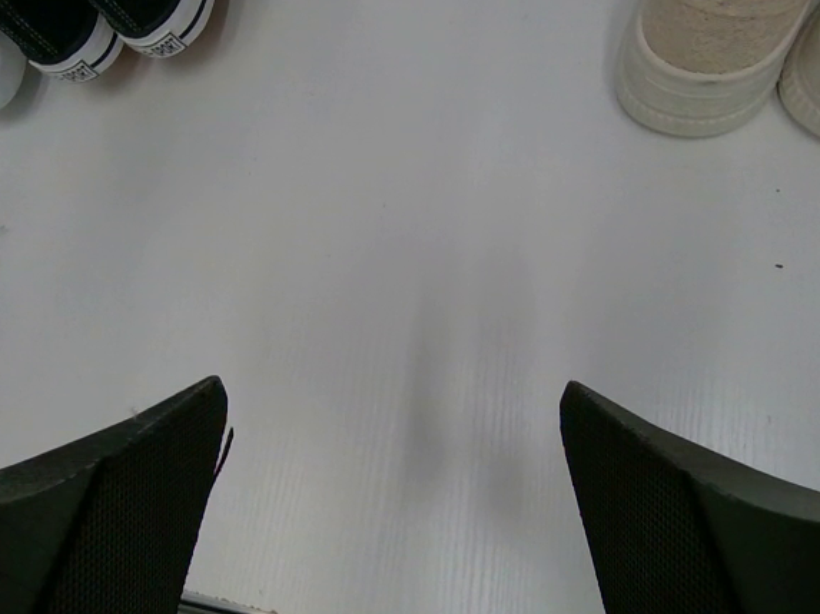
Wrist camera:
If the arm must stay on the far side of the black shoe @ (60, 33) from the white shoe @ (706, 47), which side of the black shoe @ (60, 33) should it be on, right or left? left
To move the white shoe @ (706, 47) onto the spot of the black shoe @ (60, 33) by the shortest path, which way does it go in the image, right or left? left
